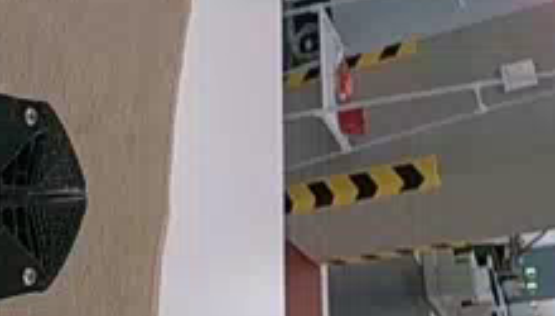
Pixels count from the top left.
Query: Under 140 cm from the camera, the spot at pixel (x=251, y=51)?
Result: yes
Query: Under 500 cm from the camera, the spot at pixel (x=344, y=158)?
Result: yes
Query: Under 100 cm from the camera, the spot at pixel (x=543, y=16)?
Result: no
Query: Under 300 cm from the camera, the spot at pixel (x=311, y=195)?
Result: yes
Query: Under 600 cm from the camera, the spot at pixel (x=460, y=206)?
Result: yes
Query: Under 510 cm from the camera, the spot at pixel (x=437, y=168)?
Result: yes
